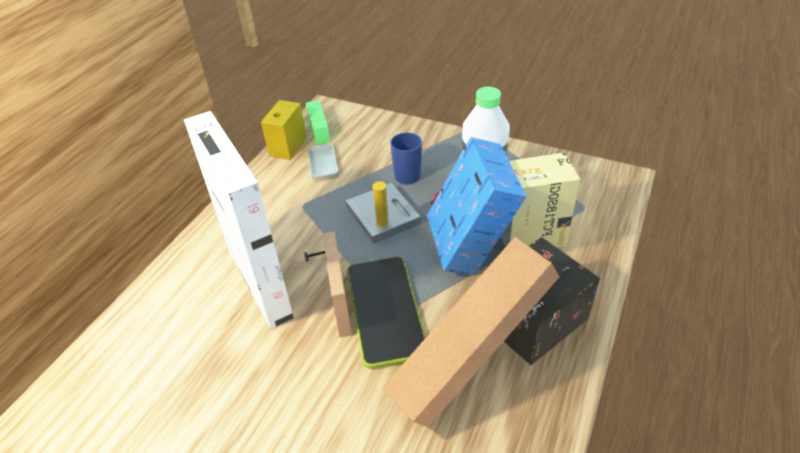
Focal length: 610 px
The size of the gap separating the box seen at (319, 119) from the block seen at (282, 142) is 1 cm.
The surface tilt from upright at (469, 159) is 25°.
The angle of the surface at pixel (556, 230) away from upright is 0°.
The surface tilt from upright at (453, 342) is 62°.
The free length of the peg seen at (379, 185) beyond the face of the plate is 6 cm.
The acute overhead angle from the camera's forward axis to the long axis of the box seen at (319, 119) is 13°.
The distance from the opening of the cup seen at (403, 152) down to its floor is 6 cm.
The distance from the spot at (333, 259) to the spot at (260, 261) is 9 cm.
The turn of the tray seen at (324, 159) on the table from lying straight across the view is 79°.
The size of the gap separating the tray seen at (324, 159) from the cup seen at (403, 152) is 8 cm.
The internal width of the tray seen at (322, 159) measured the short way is 4 cm.
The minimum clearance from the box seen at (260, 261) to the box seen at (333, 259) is 5 cm.
